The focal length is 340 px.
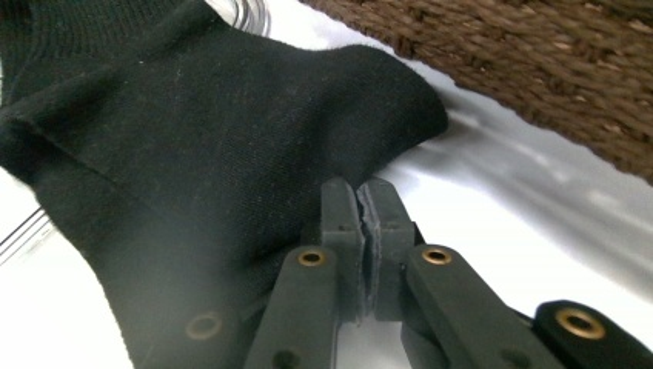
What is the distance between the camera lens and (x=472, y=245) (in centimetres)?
10.6

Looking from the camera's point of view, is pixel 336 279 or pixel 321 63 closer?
pixel 336 279

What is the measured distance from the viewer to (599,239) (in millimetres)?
101

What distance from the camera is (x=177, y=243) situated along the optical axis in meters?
0.094

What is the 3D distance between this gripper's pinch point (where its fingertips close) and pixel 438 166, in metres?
0.034

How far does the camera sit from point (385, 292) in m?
0.076

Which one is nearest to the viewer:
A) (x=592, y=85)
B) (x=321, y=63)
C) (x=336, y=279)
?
(x=336, y=279)

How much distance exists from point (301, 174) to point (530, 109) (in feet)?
0.262

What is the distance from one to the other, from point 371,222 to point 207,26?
0.127m

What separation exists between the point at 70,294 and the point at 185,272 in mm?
62

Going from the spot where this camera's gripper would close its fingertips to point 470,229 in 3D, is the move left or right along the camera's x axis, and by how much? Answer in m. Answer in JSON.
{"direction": "right", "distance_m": 0.038}

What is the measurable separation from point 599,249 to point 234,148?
11.5 cm

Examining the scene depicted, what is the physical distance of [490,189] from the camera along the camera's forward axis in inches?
4.40

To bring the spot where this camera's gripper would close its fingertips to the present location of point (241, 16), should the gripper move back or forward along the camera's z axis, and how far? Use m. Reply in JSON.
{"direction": "forward", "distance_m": 0.046}

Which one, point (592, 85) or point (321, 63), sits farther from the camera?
point (321, 63)

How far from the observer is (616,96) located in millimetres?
90

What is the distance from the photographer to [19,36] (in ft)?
0.545

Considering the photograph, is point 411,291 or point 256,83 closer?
point 411,291

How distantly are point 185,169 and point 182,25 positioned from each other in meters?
0.083

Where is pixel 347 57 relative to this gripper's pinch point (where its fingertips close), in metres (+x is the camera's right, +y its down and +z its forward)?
(-0.001, -0.050, 0.002)

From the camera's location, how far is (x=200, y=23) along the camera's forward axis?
0.496ft

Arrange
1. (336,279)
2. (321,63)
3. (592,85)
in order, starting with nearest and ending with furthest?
(336,279), (592,85), (321,63)

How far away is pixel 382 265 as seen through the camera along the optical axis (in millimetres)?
75

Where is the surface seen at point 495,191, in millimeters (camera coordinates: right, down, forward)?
(57, 3, 111)

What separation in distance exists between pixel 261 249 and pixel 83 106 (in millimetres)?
94

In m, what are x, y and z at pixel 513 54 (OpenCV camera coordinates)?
(0.058, -0.040, 0.102)

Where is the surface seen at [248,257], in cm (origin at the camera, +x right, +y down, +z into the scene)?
(-2.1, 2.0, 9.1)
